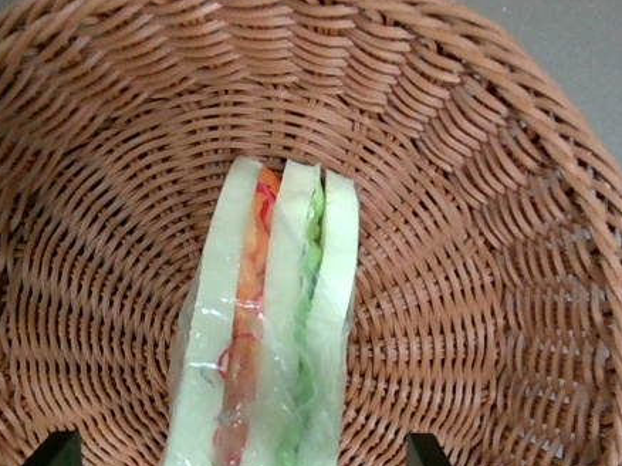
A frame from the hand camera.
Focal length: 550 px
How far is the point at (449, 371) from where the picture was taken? roughly 23.6 cm
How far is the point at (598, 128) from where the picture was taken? roughly 23.7 cm
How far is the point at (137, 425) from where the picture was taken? roughly 23.6 cm
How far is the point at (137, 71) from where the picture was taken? roughly 20.7 cm
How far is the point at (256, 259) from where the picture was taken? roughly 17.7 cm
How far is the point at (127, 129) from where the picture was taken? roughly 22.3 cm
